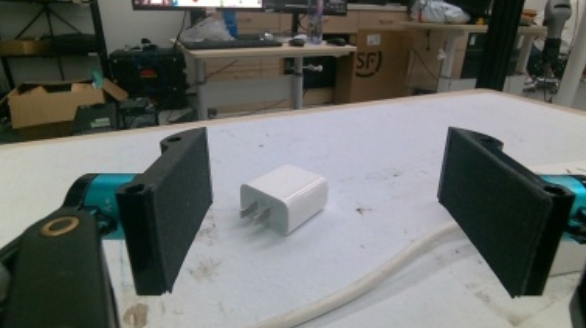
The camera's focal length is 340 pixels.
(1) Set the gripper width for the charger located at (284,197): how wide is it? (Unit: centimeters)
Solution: 5.6
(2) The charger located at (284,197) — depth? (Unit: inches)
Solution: 9.0
